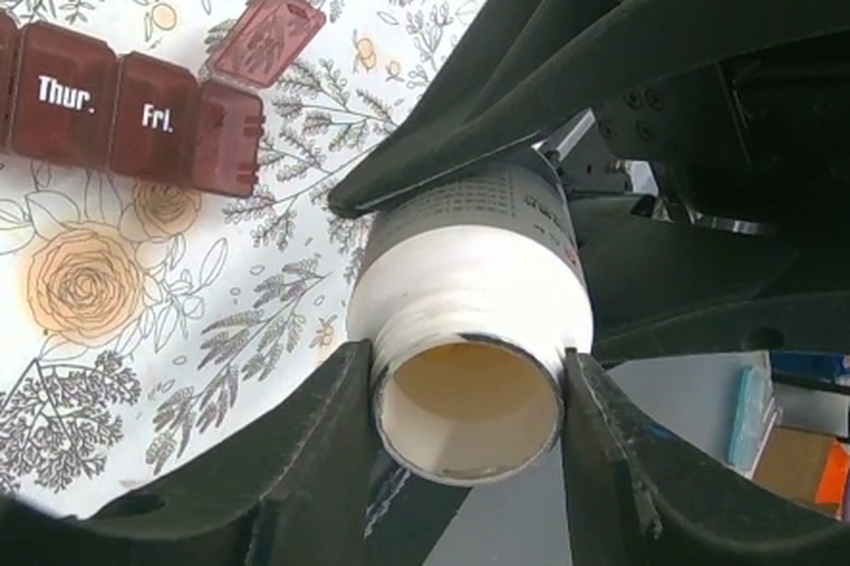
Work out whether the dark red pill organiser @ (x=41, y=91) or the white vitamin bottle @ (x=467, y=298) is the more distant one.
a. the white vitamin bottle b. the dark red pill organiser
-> b.
